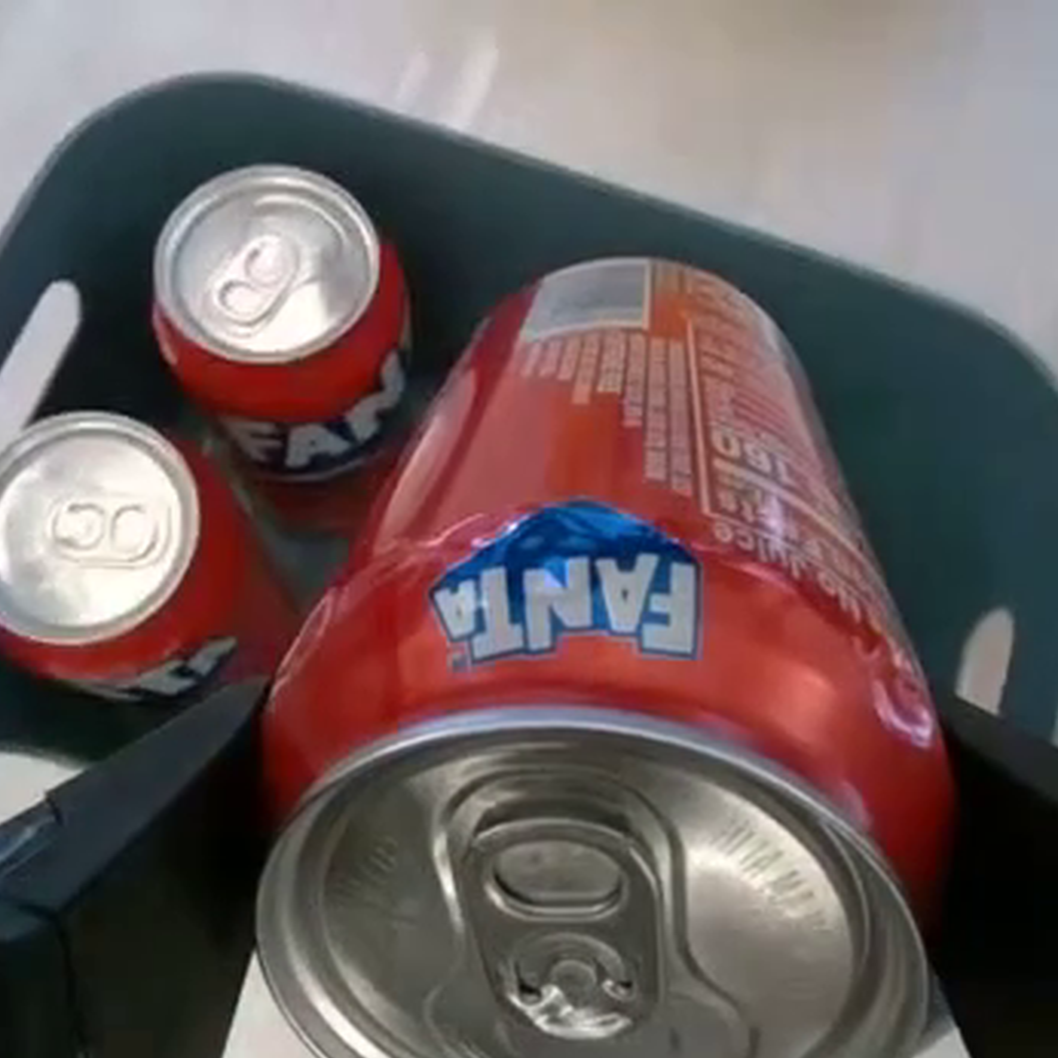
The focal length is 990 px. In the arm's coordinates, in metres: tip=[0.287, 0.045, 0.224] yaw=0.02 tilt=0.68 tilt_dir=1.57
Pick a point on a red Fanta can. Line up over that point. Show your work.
Red Fanta can: at (631, 582)
Spot straight below the gripper: (547, 732)
Error right in the picture ≈ 0.003 m
Error up in the picture ≈ 0.006 m
Picture right, in the arm's axes = (cos(yaw), sin(yaw)) = (cos(0.02), sin(0.02)) = (1.000, 0.020)
Picture up, in the arm's axes = (-sin(yaw), cos(yaw)) = (-0.020, 1.000)
Move = error right · picture right + error up · picture up = 0.003 · (1.000, 0.020) + 0.006 · (-0.020, 1.000) = (0.003, 0.006) m
New position = tip + move = (0.287, 0.045) + (0.003, 0.006) = (0.290, 0.051) m
Distance to move = √(0.003² + 0.006²) = 0.007 m
Lined up to begin with (within 0.02 m)? 0.007 < 0.02, so yes
